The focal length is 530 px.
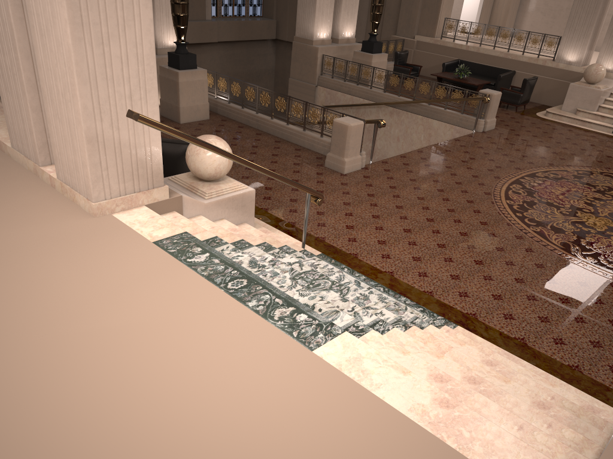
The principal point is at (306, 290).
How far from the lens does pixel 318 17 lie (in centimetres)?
1390

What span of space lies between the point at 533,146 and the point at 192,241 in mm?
9319

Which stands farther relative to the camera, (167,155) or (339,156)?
(339,156)

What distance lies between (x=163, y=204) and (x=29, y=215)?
3.75 feet

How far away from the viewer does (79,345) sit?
3.13 meters

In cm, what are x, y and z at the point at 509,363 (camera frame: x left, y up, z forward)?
(-170, -61, 441)

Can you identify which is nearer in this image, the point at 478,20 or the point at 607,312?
the point at 607,312

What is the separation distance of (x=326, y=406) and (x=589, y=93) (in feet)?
44.6

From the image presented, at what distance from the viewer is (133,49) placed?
13.7 ft

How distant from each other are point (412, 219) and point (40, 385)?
5.68 meters

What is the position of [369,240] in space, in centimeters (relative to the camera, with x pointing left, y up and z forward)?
(-81, 64, 678)

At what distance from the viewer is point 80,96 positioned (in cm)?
404

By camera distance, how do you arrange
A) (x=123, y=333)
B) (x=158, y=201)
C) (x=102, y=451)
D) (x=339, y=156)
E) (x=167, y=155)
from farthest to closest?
(x=339, y=156) → (x=167, y=155) → (x=158, y=201) → (x=123, y=333) → (x=102, y=451)

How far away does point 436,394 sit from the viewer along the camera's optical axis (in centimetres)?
304

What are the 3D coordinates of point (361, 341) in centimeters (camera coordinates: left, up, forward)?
(-36, -33, 340)

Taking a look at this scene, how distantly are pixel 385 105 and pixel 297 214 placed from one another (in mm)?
7210

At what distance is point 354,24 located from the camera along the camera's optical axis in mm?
14954

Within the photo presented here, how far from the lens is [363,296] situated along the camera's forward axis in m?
4.82

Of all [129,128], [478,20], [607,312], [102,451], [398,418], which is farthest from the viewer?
[478,20]

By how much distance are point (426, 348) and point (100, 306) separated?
2.28 metres

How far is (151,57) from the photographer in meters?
4.31

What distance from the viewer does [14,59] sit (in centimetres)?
465

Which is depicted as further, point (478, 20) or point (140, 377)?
point (478, 20)
